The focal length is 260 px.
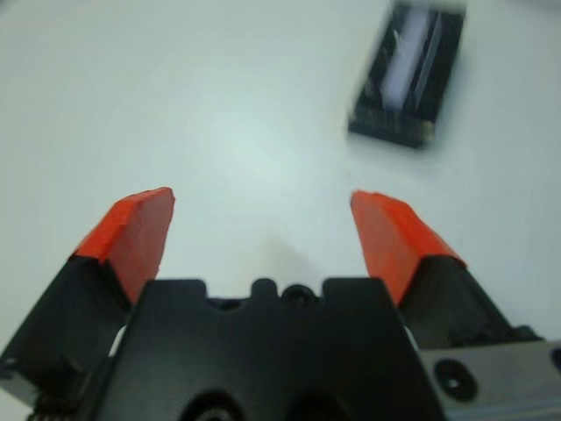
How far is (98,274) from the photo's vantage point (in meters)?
0.073

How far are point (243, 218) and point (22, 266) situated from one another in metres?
0.175

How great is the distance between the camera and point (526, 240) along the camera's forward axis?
153 mm

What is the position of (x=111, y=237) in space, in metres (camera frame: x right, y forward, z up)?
(-0.045, 0.077, -0.005)

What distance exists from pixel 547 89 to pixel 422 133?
0.114 metres

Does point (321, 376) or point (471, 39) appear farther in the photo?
point (471, 39)

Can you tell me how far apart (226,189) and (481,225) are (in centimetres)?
16.5

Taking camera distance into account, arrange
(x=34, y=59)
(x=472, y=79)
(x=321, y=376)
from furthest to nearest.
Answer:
(x=34, y=59) → (x=472, y=79) → (x=321, y=376)

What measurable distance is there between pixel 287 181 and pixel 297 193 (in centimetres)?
1.2

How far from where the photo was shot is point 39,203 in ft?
0.704

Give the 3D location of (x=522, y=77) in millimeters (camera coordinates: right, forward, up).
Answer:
(192, 187, 106)

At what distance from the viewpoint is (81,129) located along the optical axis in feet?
0.761

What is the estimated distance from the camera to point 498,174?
168 mm

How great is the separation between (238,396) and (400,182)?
0.566 ft

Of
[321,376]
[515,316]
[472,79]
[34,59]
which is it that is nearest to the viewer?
[321,376]

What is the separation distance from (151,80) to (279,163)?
0.148m

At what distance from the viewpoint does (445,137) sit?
18.1 centimetres

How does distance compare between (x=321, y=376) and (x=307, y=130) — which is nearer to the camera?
(x=321, y=376)

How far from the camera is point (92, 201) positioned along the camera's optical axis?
20.7 cm

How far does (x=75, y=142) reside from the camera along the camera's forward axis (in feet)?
0.749

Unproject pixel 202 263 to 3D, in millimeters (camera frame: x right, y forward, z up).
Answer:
(-41, 178, -29)

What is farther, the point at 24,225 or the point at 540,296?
the point at 24,225

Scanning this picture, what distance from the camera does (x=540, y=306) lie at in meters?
0.141
